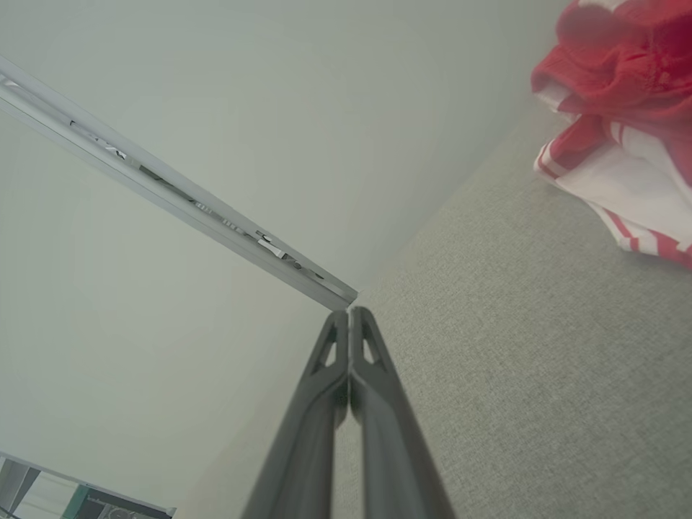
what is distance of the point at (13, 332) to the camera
around 77.4 centimeters
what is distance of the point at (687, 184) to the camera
around 21.0 centimeters
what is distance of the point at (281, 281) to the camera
around 77.6 centimeters
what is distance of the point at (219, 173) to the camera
around 68.1 centimeters
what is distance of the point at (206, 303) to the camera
around 78.2 centimeters
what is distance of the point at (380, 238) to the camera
around 74.6 centimeters
